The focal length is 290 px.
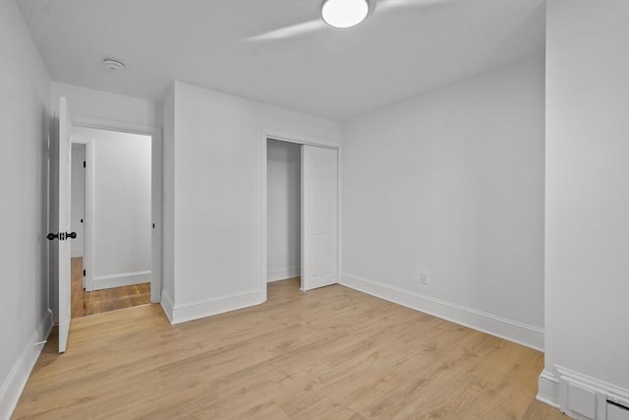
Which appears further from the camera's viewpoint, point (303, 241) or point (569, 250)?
point (303, 241)

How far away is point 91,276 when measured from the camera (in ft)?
13.2

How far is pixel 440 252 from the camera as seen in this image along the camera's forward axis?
3.09 meters

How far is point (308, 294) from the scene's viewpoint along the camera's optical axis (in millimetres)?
3877

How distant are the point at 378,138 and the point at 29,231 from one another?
11.7 ft

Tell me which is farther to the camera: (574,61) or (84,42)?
(84,42)

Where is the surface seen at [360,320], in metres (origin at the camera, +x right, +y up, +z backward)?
(0.48, -1.15, -2.99)

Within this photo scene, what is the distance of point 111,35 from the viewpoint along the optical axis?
7.08 feet

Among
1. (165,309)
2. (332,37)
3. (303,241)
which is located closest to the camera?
(332,37)

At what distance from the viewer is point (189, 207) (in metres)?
3.00

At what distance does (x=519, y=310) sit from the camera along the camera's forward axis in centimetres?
248

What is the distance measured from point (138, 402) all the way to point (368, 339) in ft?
5.74

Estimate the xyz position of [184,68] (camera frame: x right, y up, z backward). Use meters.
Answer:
(-1.20, 1.31, -2.66)

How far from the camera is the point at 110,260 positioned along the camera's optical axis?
4.20 m

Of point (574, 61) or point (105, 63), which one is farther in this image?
point (105, 63)

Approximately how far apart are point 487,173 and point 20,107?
373 cm

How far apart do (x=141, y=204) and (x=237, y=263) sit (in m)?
2.27

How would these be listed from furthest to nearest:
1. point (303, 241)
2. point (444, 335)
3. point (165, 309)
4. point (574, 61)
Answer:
point (303, 241) → point (165, 309) → point (444, 335) → point (574, 61)

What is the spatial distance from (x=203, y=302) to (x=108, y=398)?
4.28 ft

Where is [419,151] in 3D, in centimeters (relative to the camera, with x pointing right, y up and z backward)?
(120, 67, -331)

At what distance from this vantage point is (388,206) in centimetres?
365

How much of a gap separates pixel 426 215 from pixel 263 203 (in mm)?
1913

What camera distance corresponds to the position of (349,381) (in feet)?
6.41
